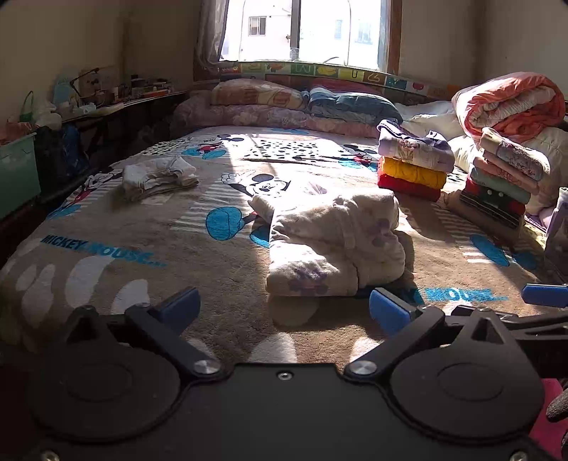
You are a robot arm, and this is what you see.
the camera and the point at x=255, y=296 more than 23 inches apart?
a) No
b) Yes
a)
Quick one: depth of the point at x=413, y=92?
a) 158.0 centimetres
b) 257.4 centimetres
a)
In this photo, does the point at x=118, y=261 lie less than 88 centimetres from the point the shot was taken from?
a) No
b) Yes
b)
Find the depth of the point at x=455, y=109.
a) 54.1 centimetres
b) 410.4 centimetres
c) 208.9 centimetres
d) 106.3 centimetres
d)
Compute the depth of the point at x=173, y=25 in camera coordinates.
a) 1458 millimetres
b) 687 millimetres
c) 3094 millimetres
a)
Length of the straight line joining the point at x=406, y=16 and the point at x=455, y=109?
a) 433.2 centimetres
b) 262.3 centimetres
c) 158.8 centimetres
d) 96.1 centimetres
d)
